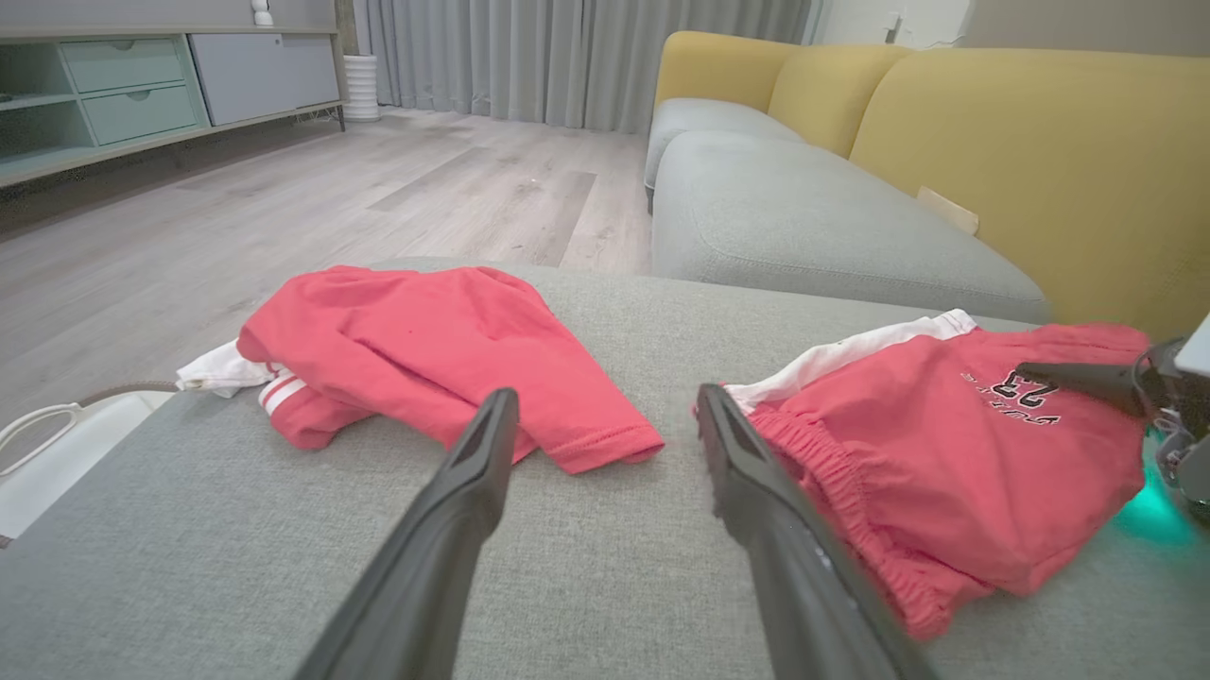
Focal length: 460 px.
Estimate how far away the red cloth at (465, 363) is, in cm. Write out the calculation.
True size ≈ 22.2 cm
Opposite edges: (237, 343), (608, 377)
Size in pixels = √((608 - 237)² + (377 - 343)²) = 373 px
Distance from the camera = focal length × true size / size in pixels = 460 × 22.2 / 373 = 27.4 cm
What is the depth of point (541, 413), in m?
0.24
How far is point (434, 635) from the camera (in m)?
0.06
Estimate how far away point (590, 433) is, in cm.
23.4
